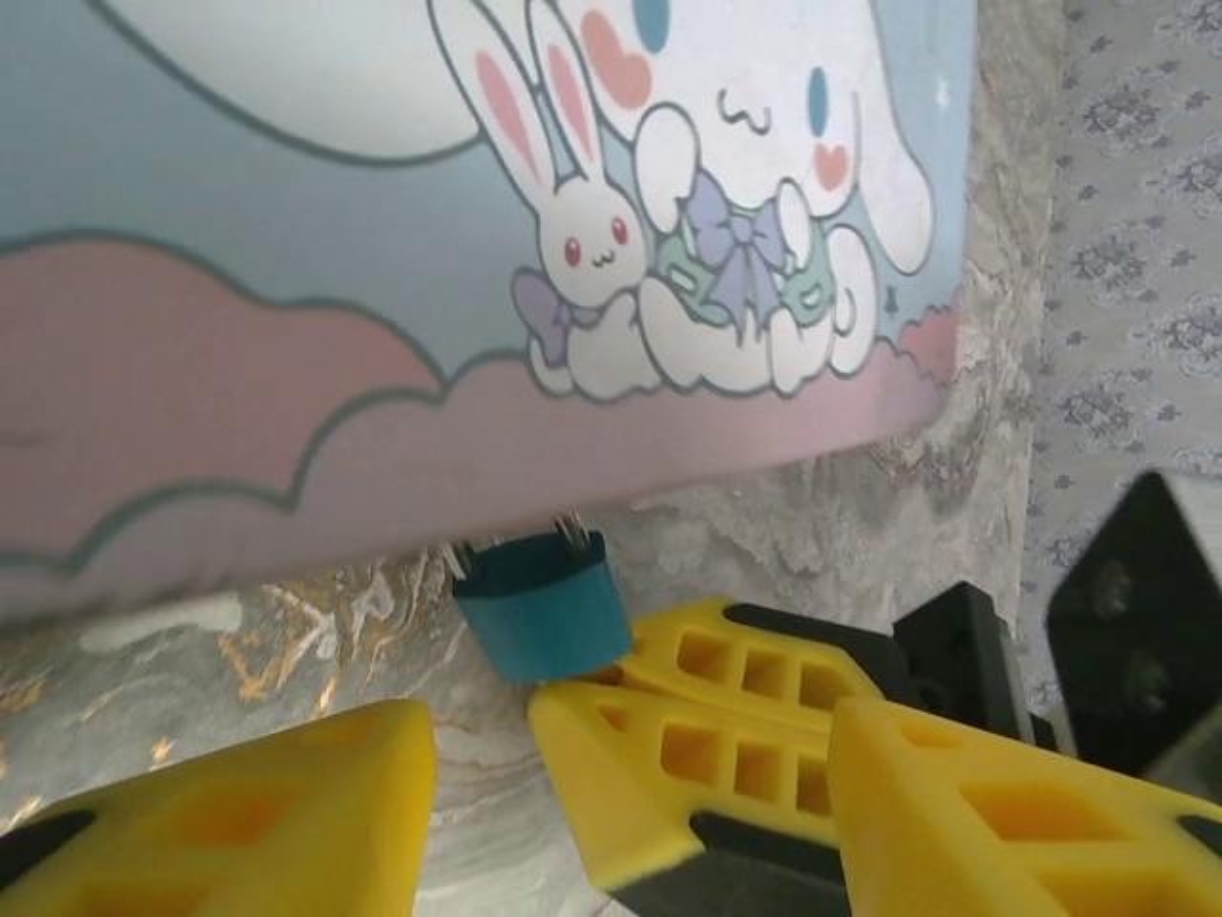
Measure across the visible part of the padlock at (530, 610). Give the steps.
Actual size ≈ 2.4 cm
Endpoints: (471, 627), (617, 586)
Size in the image = √((617 − 471)² + (627 − 586)²) = 152 px
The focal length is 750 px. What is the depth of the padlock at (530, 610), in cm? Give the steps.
Depth = focal length × actual size / size in the image = 750 × 2.4 / 152 = 11.8 cm
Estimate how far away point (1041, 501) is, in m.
0.61
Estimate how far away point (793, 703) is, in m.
0.14
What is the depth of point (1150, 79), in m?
0.57
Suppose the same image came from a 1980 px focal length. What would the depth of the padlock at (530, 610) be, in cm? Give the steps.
Depth = focal length × actual size / size in the image = 1980 × 2.4 / 152 = 31.3 cm
